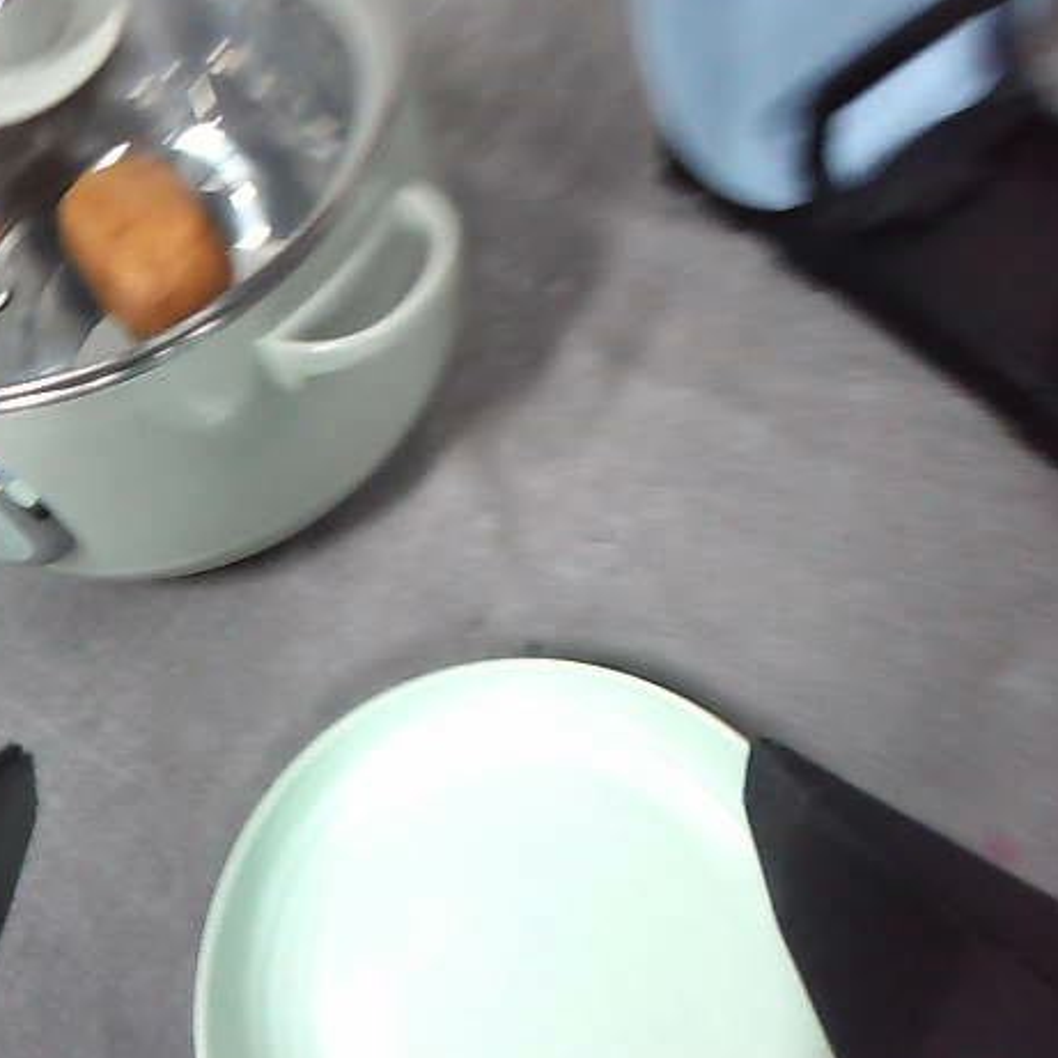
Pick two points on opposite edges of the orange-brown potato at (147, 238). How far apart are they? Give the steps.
Actual span ≈ 5.4 cm
Edge pixels: (84, 276), (202, 206)
Span in the image = √((202 - 84)² + (276 - 206)²) = 137 px
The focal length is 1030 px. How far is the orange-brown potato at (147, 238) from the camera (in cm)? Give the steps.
Distance from the camera = focal length × actual span / span in the image = 1030 × 5.4 / 137 = 40.6 cm
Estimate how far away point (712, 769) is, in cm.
32.9
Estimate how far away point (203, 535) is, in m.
0.376
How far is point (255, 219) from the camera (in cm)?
46.2
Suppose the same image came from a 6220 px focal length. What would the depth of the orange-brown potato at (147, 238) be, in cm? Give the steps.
Distance from the camera = focal length × actual span / span in the image = 6220 × 5.4 / 137 = 245.2 cm
